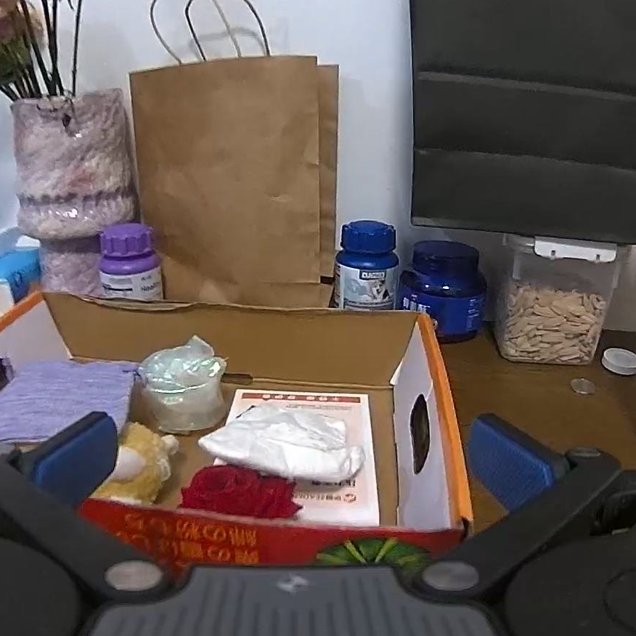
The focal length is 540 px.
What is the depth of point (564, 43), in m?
0.363
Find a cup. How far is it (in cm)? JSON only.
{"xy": [183, 393], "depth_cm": 35.1}
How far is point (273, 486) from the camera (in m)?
0.243
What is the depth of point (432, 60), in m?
0.394
